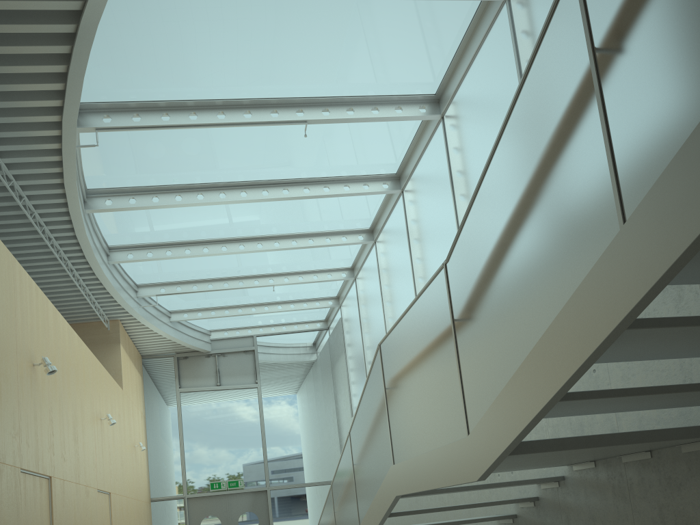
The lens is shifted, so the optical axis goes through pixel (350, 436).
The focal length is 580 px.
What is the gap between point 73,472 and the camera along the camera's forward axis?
7.15 m

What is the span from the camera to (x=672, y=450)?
3790mm

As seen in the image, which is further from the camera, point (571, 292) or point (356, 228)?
point (356, 228)

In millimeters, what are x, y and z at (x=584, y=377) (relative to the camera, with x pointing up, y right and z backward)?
(469, 1878, -4644)

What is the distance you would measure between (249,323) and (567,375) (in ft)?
43.1

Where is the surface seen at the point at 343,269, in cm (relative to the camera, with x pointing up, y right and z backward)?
(343, -13, -1197)

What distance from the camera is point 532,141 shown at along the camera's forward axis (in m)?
2.33

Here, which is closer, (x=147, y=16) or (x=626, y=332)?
(x=626, y=332)

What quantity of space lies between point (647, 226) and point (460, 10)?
17.7ft

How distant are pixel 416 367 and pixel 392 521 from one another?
6.96 meters

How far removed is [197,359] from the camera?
14585 millimetres

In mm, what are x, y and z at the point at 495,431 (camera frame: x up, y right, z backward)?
(26, 704, -2800)

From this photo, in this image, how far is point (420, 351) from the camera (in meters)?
3.81

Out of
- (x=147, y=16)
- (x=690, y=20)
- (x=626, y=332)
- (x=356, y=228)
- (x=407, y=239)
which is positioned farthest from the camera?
(x=356, y=228)

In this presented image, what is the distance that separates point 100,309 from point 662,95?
1060 cm

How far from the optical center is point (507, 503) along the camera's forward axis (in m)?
5.42

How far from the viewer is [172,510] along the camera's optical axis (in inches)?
547

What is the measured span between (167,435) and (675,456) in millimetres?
12260

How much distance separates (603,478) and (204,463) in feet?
36.6

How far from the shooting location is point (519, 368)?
2534 mm

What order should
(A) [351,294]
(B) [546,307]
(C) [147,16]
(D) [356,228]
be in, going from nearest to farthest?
(B) [546,307] < (C) [147,16] < (D) [356,228] < (A) [351,294]

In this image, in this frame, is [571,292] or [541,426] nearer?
[571,292]

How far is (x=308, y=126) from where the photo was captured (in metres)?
7.15
